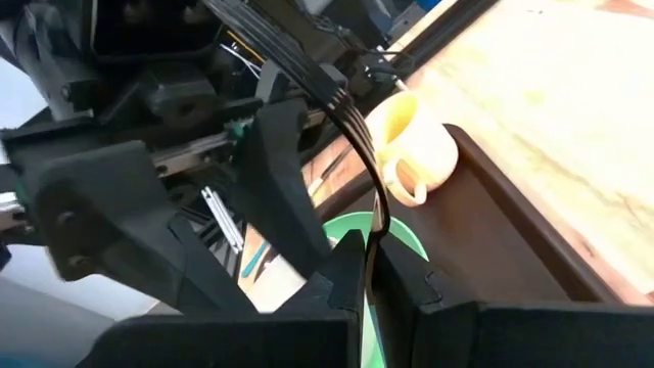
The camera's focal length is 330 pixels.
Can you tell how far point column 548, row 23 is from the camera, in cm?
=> Estimated at 41.0 cm.
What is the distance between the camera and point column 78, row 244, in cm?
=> Depth: 10.2 cm.
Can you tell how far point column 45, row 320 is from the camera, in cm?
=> 320.1 cm.
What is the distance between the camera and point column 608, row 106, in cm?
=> The camera is 28.8 cm from point column 608, row 106.
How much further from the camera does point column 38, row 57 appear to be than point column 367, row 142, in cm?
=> Point column 38, row 57 sits 3.8 cm further back.
